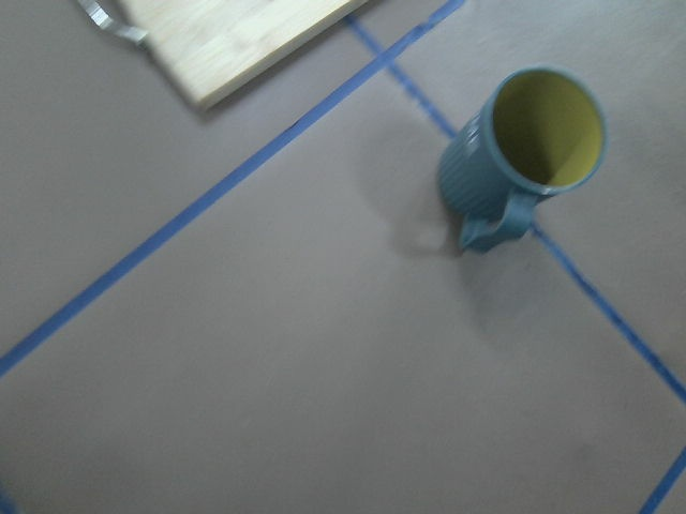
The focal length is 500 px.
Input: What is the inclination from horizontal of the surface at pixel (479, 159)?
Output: 86°
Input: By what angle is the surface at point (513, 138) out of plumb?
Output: 9°
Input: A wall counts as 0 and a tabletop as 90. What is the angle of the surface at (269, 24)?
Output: 89°
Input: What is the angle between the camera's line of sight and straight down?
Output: 15°
